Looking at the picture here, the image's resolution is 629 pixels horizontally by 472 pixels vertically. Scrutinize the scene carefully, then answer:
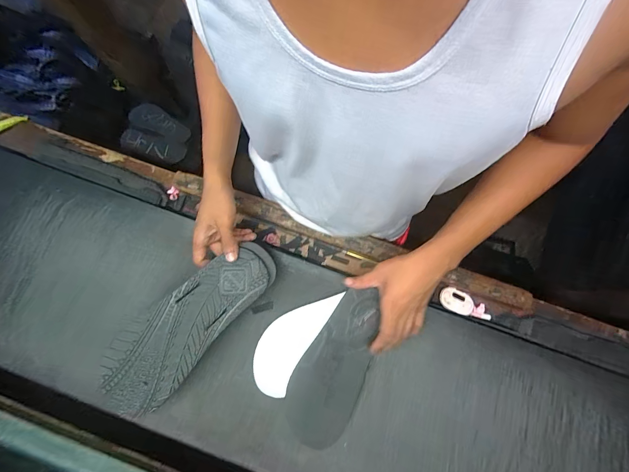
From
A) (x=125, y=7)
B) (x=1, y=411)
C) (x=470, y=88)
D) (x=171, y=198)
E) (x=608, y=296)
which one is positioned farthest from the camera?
(x=125, y=7)

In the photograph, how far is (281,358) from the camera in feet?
1.531

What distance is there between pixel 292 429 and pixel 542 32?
53.2cm

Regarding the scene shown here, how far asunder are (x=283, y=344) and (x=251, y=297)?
0.317 feet

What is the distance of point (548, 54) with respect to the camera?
0.171 m

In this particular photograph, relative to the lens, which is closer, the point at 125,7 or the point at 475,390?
the point at 475,390

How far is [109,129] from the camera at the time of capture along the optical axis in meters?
1.642

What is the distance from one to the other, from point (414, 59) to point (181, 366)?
0.466m

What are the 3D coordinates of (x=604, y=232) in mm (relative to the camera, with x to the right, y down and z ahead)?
(1200, -15, 1201)

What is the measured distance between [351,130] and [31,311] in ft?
1.891

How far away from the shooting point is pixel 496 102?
7.79 inches

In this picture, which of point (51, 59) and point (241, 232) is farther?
point (51, 59)

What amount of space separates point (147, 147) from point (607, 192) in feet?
6.119

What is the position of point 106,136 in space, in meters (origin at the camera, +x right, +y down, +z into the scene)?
(-1.157, -0.554, 1.616)

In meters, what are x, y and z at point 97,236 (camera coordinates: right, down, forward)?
(-0.378, 0.001, 0.506)

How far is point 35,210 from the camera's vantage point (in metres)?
0.516

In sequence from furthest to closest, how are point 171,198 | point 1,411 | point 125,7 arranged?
point 125,7 > point 171,198 > point 1,411

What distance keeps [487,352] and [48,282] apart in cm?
73.8

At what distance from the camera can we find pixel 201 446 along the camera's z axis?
1.446 ft

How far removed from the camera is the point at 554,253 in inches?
54.75

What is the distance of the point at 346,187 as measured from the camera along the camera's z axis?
0.347m

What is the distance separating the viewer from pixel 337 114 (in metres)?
0.246

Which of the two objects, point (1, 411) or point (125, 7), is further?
point (125, 7)
